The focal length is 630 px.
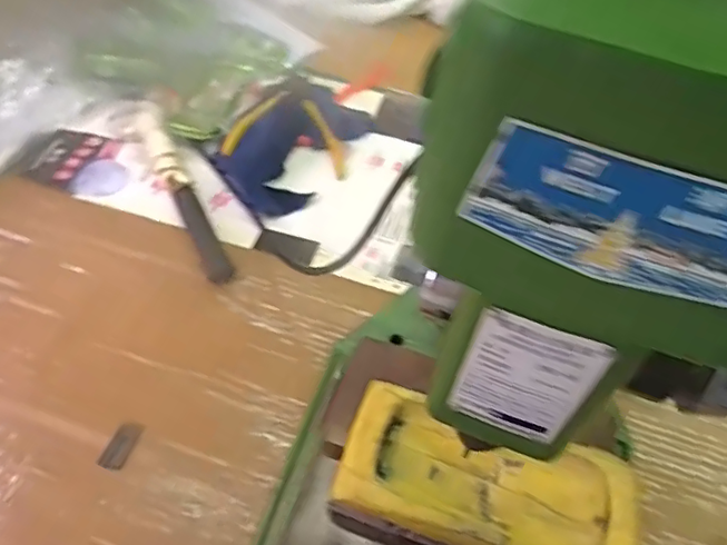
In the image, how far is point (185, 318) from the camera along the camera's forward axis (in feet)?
1.652

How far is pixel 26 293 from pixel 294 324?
22.1cm

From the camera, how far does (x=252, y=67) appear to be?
2.221ft

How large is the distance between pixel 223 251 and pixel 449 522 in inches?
11.68

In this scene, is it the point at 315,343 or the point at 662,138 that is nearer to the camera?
the point at 662,138

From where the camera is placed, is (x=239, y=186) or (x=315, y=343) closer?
(x=315, y=343)

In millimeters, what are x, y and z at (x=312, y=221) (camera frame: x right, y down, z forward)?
(-47, -46, 575)

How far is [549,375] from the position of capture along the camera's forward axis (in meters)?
0.213

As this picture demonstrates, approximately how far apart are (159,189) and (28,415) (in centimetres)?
23.5

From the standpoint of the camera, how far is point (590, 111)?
0.130 metres

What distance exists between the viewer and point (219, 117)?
2.061 feet

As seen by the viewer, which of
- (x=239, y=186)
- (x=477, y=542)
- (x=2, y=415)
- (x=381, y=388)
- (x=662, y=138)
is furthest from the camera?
(x=239, y=186)

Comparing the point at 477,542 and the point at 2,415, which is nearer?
the point at 477,542

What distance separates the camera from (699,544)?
0.434 m

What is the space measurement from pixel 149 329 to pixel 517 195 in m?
0.410

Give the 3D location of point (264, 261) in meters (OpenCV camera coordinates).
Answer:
(-0.086, -0.009, 0.544)

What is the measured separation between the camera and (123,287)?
519 mm

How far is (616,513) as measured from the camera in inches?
14.03

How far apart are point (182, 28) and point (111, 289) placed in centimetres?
32.9

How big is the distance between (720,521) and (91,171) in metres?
0.588

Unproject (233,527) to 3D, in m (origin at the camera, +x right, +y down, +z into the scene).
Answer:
(-0.084, 0.165, 0.404)

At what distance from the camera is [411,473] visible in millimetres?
373

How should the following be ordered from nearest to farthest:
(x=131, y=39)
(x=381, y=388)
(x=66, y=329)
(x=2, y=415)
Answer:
(x=381, y=388) → (x=2, y=415) → (x=66, y=329) → (x=131, y=39)
